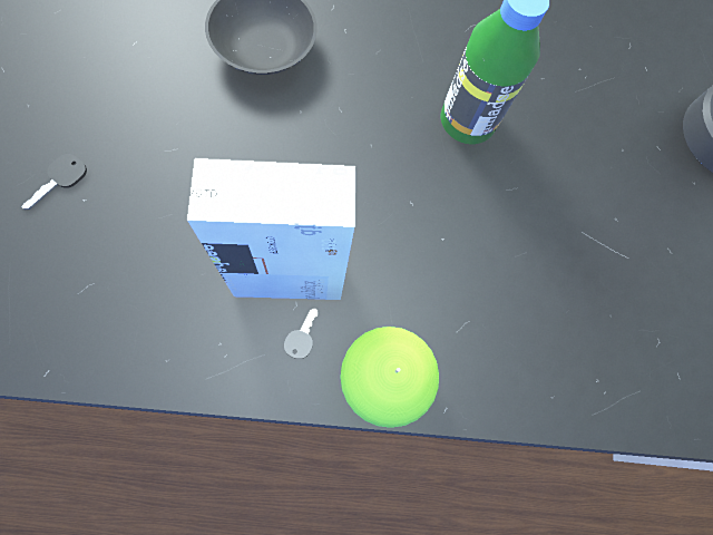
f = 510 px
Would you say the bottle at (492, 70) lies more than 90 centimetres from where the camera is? No.
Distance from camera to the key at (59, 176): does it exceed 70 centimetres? No.
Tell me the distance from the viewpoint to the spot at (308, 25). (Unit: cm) 48.7
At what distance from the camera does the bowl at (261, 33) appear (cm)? 49.9
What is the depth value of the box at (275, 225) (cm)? 27.4
